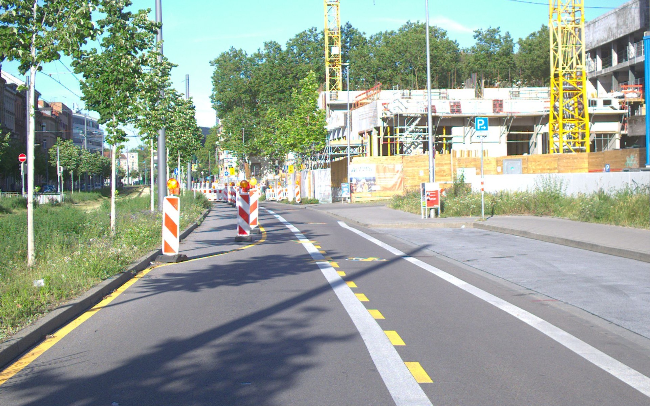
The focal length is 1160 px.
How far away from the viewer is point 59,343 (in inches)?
420

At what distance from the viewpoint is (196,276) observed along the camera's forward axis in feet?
59.8

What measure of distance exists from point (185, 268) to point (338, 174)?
57182 mm

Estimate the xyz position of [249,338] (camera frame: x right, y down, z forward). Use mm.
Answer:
(-697, 1323, 11066)

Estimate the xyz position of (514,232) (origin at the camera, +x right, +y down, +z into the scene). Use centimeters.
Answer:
(513, 89, 3109)

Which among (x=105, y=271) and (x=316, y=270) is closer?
(x=105, y=271)

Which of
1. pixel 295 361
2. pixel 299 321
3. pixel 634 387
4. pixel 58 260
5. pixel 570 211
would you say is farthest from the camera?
pixel 570 211

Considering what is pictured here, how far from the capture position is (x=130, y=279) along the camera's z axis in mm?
16898

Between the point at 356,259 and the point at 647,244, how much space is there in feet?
18.5

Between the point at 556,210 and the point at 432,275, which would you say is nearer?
the point at 432,275

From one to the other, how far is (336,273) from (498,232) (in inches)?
535

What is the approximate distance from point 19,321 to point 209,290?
4944 mm

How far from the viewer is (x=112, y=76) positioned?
27433mm

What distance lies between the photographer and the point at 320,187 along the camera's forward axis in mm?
78358

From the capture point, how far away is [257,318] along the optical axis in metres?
12.8

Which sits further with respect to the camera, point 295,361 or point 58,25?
point 58,25

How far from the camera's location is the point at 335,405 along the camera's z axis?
311 inches

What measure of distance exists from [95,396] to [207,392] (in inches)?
31.1

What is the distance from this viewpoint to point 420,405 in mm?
7935

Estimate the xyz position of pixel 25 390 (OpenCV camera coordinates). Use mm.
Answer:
(-2137, 1370, 8353)

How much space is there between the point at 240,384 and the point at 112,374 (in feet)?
3.74

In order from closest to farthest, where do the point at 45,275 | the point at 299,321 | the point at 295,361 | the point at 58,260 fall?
the point at 295,361
the point at 299,321
the point at 45,275
the point at 58,260

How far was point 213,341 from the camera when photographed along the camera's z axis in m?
10.8
